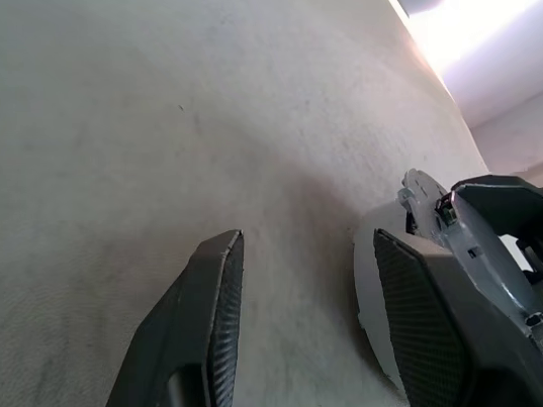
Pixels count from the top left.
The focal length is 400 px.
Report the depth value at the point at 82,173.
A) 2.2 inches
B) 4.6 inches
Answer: B
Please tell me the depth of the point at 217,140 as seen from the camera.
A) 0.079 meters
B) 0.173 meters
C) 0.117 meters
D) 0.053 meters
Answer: B
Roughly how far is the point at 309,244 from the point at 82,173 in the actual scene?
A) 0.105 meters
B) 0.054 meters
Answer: A
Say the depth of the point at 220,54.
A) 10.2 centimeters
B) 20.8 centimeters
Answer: B
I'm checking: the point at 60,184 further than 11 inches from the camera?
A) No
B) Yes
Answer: A
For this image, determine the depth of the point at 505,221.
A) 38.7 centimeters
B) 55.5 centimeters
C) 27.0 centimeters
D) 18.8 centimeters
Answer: D
